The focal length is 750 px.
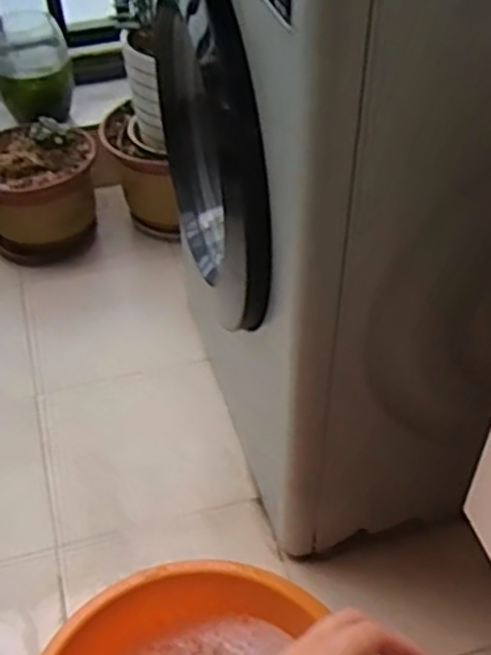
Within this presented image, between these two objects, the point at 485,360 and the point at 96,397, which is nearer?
the point at 485,360

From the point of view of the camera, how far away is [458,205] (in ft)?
2.116

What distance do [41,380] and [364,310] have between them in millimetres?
702

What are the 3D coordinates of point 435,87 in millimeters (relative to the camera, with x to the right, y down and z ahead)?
(138, -172, 570)

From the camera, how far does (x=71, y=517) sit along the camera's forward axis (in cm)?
108.8

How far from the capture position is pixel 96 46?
1.519 m

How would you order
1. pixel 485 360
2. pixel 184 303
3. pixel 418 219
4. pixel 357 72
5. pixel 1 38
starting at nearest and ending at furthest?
pixel 357 72 < pixel 418 219 < pixel 485 360 < pixel 184 303 < pixel 1 38

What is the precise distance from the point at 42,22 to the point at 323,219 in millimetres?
1083

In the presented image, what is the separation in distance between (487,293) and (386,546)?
1.384 feet

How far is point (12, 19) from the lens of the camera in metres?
1.471

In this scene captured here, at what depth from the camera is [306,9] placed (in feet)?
1.714

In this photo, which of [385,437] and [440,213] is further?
[385,437]

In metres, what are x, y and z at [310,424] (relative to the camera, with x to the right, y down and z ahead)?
(0.069, 0.105, 0.793)

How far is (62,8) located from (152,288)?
0.552 meters

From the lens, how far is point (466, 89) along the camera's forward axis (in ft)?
1.898

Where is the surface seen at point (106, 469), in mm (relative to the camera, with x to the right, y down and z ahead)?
(-216, 222, 1145)

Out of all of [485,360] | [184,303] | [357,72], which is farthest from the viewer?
[184,303]

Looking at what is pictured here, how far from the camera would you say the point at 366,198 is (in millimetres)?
615

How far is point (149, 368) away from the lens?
1253mm

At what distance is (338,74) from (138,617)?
0.596 metres

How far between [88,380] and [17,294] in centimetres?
23.0

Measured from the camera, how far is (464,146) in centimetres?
61.1
